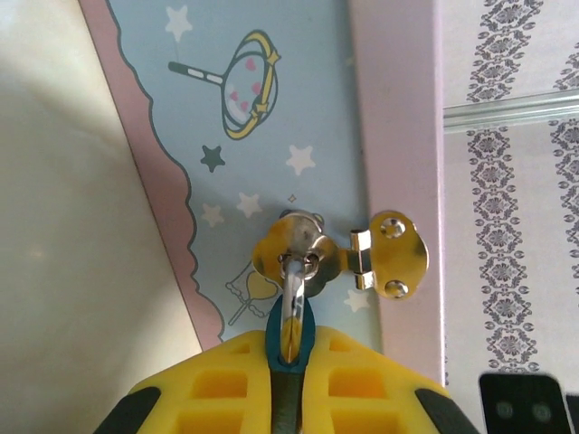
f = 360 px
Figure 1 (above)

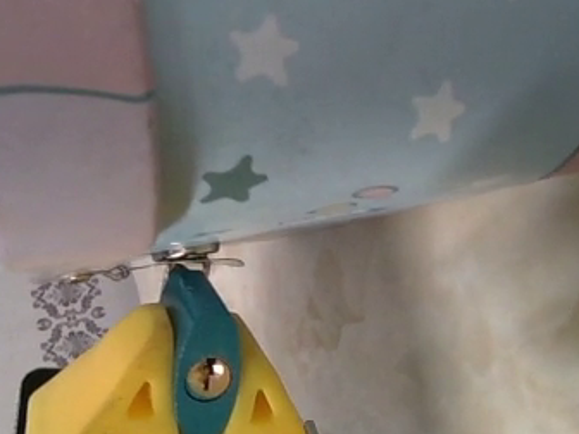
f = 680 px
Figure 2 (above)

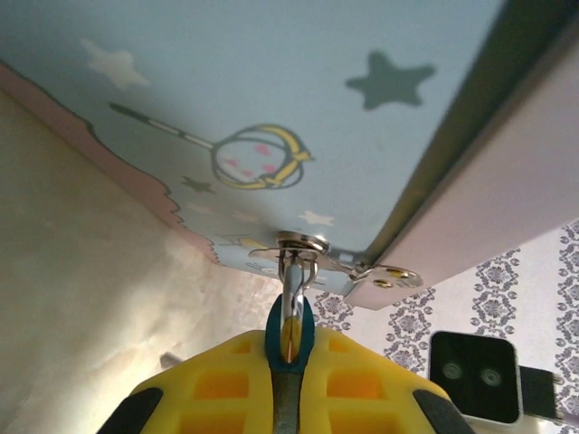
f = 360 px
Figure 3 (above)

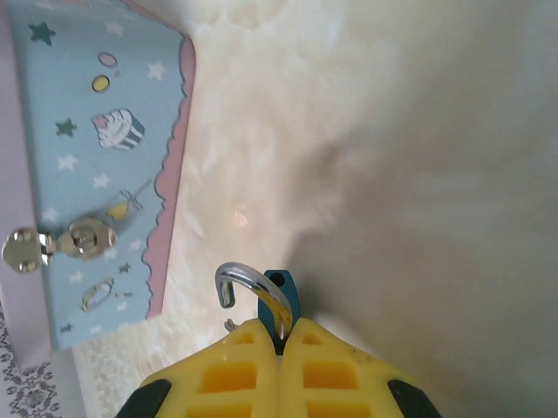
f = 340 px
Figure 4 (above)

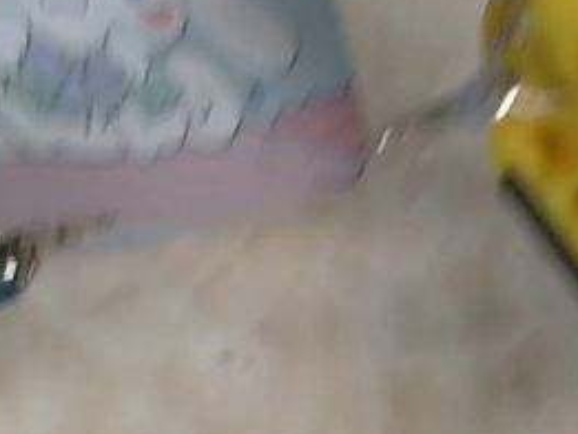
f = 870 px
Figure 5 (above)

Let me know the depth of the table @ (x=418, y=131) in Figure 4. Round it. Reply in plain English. Measured from the camera, the table @ (x=418, y=131) in Figure 4 is 7 centimetres away.
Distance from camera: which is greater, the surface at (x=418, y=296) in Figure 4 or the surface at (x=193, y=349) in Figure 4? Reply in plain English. From the camera's viewpoint, the farther of the surface at (x=418, y=296) in Figure 4 and the surface at (x=193, y=349) in Figure 4 is the surface at (x=193, y=349) in Figure 4.
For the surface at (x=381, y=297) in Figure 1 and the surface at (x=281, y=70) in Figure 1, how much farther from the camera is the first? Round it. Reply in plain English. Compared with the surface at (x=281, y=70) in Figure 1, the surface at (x=381, y=297) in Figure 1 is farther from the lens by 2 centimetres.
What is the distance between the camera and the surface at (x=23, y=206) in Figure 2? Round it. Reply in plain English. The distance from the camera to the surface at (x=23, y=206) in Figure 2 is 7 centimetres.
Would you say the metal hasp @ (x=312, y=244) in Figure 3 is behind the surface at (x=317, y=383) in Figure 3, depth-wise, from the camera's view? yes
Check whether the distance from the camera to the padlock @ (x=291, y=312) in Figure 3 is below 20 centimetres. yes
